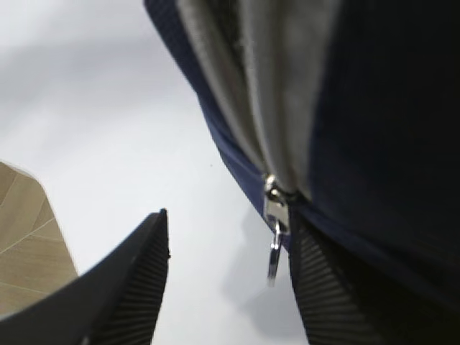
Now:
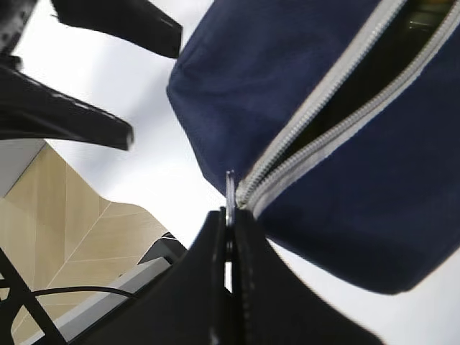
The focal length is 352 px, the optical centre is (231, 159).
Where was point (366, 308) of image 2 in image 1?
out of view
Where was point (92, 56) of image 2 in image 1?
out of view
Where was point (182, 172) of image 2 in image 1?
[126, 145]
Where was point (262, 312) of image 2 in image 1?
on the gripper
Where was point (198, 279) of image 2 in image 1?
on the gripper
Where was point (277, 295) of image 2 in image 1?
on the gripper
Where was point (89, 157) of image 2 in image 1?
[0, 92]
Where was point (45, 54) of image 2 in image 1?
out of view
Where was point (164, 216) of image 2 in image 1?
[67, 204]
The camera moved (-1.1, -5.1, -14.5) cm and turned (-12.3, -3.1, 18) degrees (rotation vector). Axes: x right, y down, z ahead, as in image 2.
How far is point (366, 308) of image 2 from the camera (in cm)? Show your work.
In image 1: out of view, so can't triangulate
Estimated depth ≈ 29.1 cm
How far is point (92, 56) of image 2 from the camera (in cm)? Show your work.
In image 1: out of view, so can't triangulate
Estimated depth ≈ 43.3 cm
